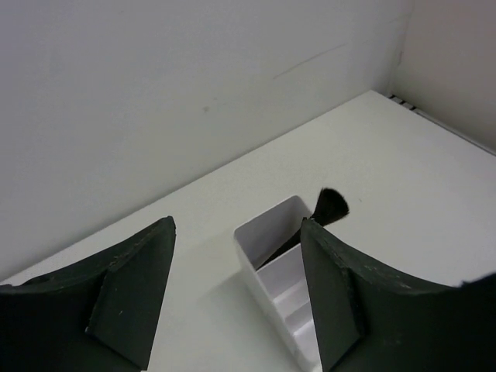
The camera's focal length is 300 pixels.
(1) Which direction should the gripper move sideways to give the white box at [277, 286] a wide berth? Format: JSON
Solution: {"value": "left"}
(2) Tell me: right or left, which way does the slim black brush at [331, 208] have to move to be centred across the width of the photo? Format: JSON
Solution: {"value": "left"}
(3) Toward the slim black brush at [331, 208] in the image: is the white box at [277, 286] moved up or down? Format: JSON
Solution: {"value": "up"}
